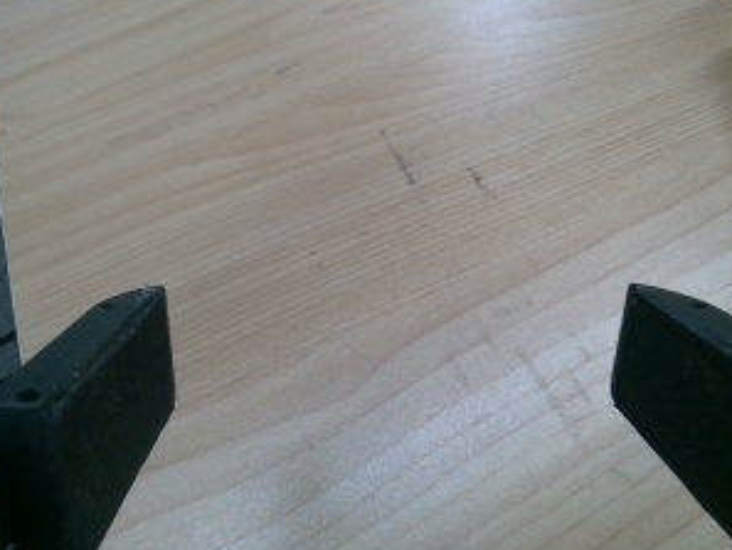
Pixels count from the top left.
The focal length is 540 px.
camera range to the spot at pixel [629, 447]:
145 millimeters.
estimated depth of the spot at pixel [235, 422]:
158 millimeters.
the spot at pixel [195, 459] distance to camera:
154 millimeters.
the spot at pixel [462, 275] range from camera:
176 millimeters.
the spot at pixel [508, 255] distance from lens:
178 millimeters.
the spot at pixel [622, 159] farther than the spot at pixel [600, 459] by:
48 millimeters.
the spot at pixel [462, 275] distance from the spot at pixel [600, 459]:
66 millimeters.
